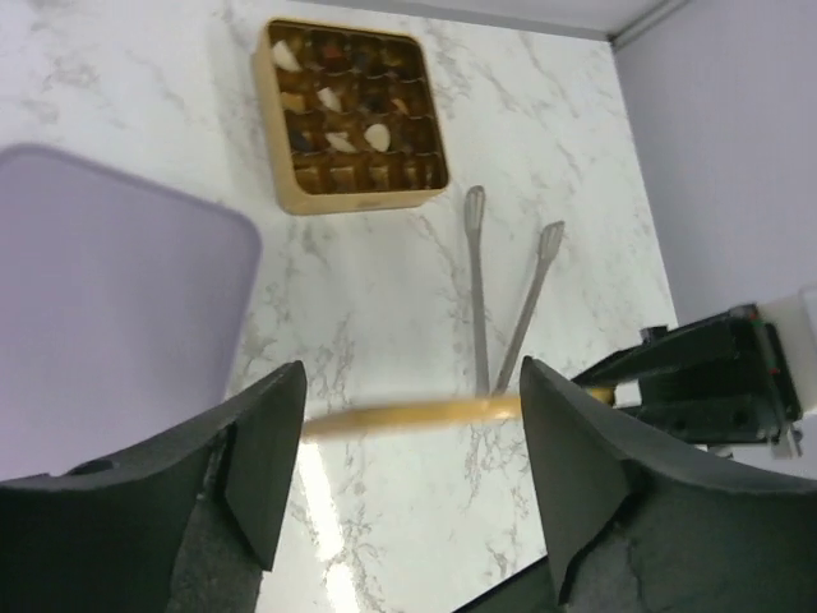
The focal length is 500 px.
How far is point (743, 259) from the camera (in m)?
0.77
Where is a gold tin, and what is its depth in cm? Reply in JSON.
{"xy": [359, 79], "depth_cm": 52.3}
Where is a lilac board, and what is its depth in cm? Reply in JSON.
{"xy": [129, 273], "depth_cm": 43.6}
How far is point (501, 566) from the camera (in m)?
0.59
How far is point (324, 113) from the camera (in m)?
0.50
